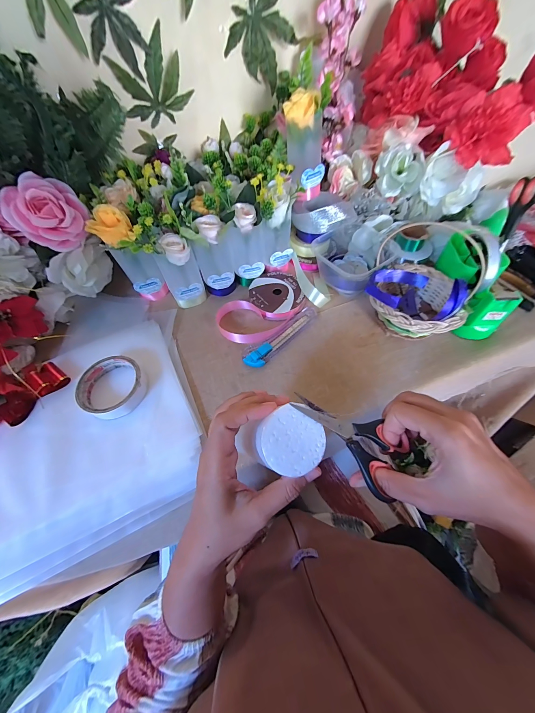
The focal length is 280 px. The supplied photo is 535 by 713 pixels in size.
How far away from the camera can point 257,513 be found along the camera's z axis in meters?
0.204

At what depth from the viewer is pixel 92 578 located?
51.0cm

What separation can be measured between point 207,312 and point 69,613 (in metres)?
0.734

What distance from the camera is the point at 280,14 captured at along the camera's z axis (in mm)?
400

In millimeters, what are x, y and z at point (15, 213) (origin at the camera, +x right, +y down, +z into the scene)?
(-334, -189, 366)

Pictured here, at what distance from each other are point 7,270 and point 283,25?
0.539 m

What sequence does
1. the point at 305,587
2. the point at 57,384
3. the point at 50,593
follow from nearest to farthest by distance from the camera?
the point at 305,587, the point at 57,384, the point at 50,593

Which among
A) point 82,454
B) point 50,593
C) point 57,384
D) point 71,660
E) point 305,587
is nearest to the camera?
point 305,587

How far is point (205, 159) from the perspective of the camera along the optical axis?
1.519 ft

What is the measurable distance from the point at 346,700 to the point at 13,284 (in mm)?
590

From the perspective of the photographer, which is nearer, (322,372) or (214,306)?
(322,372)

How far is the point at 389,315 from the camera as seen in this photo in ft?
1.260

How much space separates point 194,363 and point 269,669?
32.9 centimetres

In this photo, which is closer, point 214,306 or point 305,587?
point 305,587

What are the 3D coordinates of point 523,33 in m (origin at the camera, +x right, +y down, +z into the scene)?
(0.511, -0.645, 0.551)

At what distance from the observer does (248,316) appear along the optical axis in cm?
46.1

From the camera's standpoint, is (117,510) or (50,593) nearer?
(117,510)

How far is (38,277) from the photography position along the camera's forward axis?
448 mm

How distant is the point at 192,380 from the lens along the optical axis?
1.322 ft

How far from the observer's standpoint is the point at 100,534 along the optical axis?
12.08 inches

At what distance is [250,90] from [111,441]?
588 millimetres

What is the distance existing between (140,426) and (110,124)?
1.272 feet

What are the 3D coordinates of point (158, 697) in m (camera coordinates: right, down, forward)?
(-0.094, 0.293, 0.237)
